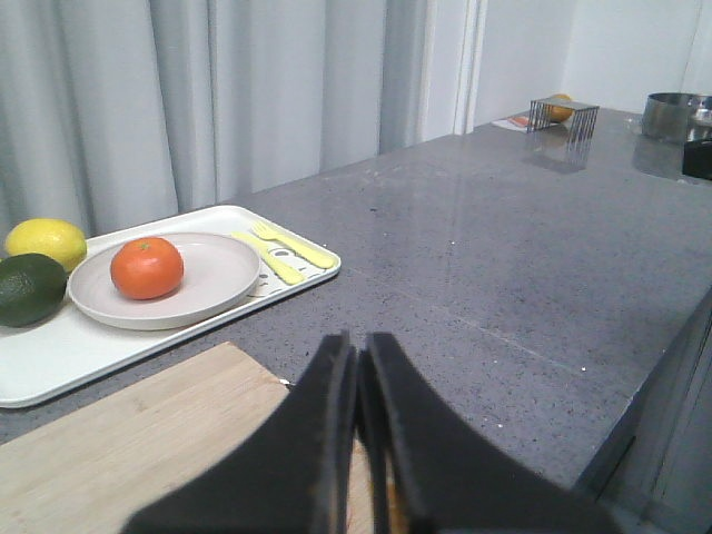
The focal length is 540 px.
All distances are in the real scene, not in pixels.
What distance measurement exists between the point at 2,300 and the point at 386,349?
1.675ft

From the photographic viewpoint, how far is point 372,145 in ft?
3.67

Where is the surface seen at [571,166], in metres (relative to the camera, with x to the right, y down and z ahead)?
(0.425, -0.151, 1.088)

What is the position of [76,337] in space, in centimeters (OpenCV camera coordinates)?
(-26.7, 9.1, 52.3)

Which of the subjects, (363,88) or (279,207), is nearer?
(279,207)

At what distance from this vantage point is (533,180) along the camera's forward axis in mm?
1002

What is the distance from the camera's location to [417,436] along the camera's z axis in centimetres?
7.7

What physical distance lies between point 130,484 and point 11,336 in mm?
250

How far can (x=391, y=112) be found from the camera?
1.16 meters

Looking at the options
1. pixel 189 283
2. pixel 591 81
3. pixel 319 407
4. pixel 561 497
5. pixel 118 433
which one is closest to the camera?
pixel 561 497

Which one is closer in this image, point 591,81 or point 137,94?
point 137,94

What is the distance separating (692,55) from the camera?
4.524 ft

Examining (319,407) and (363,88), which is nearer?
(319,407)

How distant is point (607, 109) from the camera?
1.57 metres

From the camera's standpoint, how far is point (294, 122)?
0.96m

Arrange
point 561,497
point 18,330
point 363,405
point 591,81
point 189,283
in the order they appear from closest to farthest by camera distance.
point 561,497
point 363,405
point 18,330
point 189,283
point 591,81

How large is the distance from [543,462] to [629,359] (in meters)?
0.17

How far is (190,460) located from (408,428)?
345mm

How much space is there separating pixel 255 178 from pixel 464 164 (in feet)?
1.37

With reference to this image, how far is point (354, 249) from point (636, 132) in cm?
98.0

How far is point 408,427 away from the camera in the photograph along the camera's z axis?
0.262 ft

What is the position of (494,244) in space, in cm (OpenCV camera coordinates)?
(18.8, 0.3, 74.8)

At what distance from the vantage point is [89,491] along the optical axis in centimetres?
35.3
